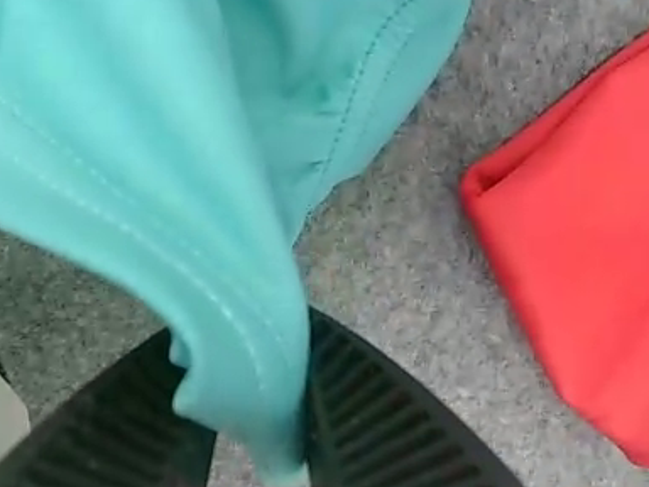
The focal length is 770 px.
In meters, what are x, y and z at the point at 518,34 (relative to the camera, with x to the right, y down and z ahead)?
(0.064, -0.069, 0.253)

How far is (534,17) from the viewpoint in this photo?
0.254 metres

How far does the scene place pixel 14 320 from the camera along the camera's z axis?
0.677 ft

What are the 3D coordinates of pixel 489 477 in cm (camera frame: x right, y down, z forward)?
(1.9, 2.7, 9.2)

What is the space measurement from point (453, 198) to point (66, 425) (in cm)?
18.0

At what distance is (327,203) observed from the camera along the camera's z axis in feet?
0.779

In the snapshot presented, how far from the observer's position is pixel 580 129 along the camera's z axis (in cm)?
24.1

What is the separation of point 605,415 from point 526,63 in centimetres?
12.2

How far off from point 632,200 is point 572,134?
0.098 feet

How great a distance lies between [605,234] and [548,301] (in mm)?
28

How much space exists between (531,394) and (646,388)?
0.042 m

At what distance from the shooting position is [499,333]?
27.9 centimetres

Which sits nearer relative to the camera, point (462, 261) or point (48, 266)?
point (48, 266)

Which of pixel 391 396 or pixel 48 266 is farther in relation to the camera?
pixel 48 266

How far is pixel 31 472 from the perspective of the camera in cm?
8.9

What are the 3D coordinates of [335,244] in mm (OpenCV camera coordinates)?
(3, 0, 242)

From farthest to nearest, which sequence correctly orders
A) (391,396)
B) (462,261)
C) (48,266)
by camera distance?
(462,261) > (48,266) > (391,396)

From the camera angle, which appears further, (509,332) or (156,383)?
(509,332)

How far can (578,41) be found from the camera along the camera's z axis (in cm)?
26.3

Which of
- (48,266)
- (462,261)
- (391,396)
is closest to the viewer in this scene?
(391,396)

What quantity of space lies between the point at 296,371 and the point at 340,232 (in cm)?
13.1

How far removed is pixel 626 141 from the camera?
24.4 cm

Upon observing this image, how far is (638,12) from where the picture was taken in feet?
0.884
